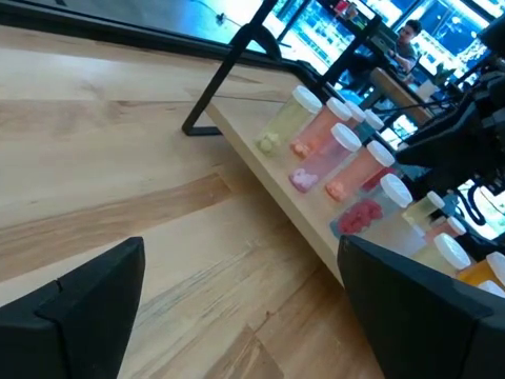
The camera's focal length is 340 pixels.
As the wrist camera sees it, which direction, right or left, takes the gripper away from contact with the pink bottle at (341, 145)?
A) left
B) right
-> A)
If a printed copy of the photo were rotated by 180 degrees once, where would the pink bottle at (341, 145) be, right or left?
A) right
B) left
-> B)
